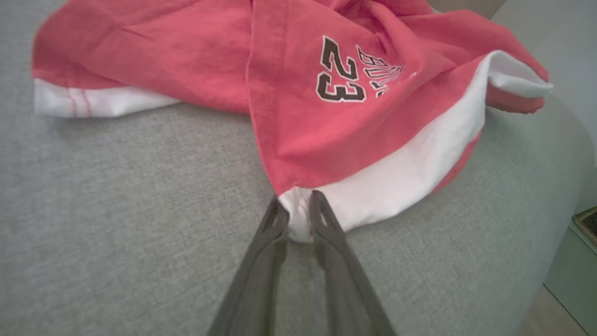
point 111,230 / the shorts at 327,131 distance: 10.2 cm.
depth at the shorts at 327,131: 11.6 cm.
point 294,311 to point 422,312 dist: 7.1 cm.
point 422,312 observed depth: 11.6 cm.
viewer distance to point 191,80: 11.3 cm.
